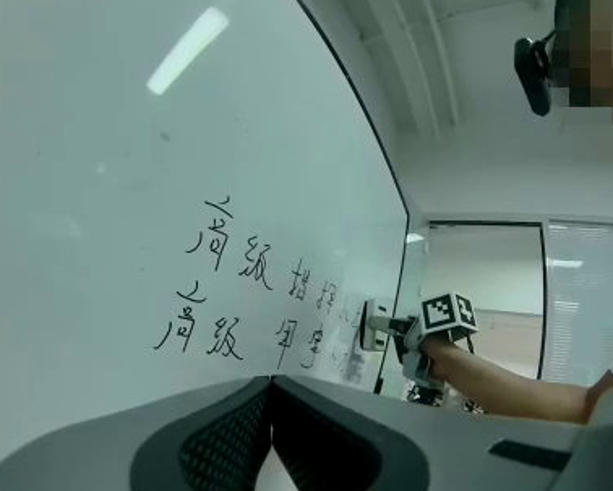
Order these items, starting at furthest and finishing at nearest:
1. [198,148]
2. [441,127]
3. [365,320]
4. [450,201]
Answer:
[441,127]
[450,201]
[365,320]
[198,148]

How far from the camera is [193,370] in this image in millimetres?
195

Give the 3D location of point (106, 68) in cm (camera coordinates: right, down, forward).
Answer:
(-14.6, -14.2, 12.8)

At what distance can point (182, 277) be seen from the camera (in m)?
0.190

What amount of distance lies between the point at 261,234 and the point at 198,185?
92 mm

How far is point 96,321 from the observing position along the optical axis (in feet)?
0.426

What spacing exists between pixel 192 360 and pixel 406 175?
2398mm

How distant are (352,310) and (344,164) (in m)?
0.280

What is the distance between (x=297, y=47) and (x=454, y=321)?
1.638 ft

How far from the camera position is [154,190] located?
170 millimetres

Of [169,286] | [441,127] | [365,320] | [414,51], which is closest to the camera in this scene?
[169,286]

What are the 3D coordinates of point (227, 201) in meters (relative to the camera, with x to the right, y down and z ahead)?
(-0.076, -0.044, 0.231)

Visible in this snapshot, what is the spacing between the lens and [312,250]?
35.6 cm

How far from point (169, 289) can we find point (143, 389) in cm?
9.0

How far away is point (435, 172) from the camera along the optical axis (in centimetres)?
211.8

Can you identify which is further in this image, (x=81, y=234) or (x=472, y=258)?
(x=472, y=258)

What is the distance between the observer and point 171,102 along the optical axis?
0.582ft

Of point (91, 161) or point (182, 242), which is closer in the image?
point (91, 161)

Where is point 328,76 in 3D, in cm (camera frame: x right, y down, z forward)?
(4.9, -30.8, 41.0)

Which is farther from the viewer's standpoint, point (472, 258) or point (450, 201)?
point (472, 258)

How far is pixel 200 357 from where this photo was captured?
0.202 metres

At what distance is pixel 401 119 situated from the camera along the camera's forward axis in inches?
94.29

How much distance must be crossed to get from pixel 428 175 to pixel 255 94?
2247mm
